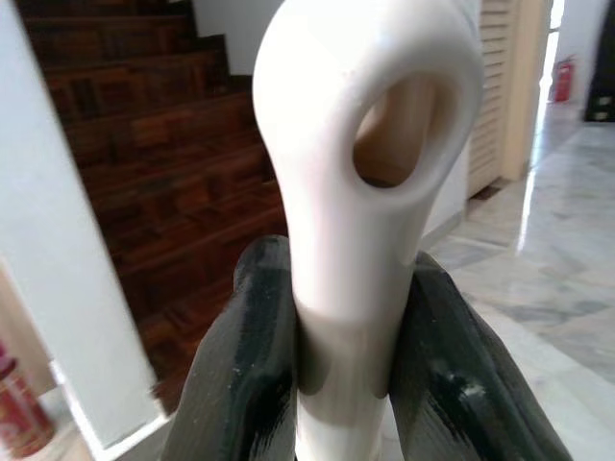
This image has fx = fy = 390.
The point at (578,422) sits 33 in from the camera.
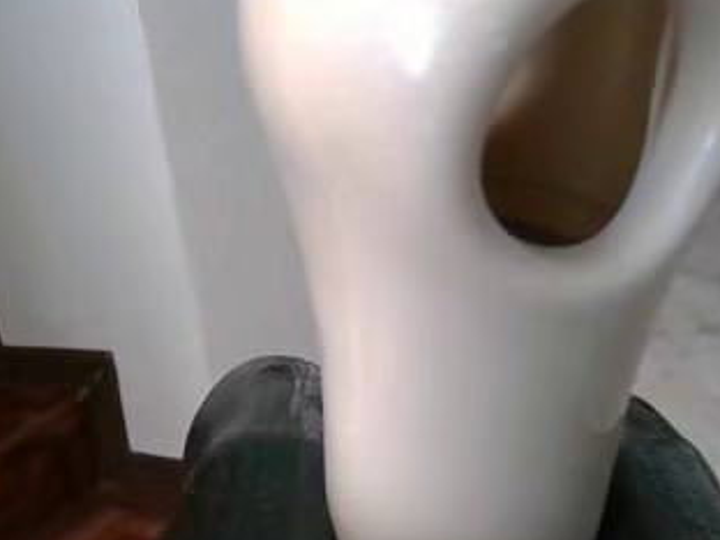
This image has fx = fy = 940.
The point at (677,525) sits 3 in from the camera.
